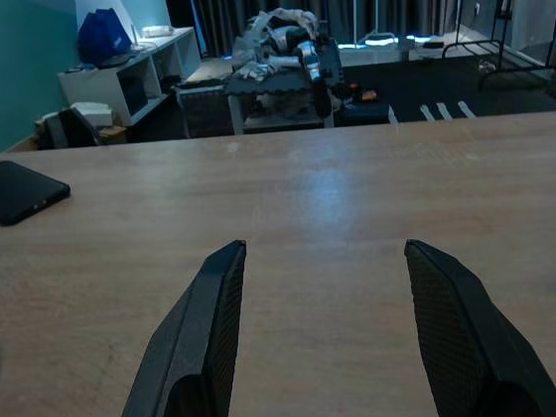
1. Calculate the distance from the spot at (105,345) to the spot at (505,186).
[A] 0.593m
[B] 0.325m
[B]
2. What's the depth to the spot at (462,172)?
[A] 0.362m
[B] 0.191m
[A]
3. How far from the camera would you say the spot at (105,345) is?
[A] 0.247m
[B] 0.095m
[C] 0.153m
[A]
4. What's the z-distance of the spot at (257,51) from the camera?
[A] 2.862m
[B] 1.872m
[B]
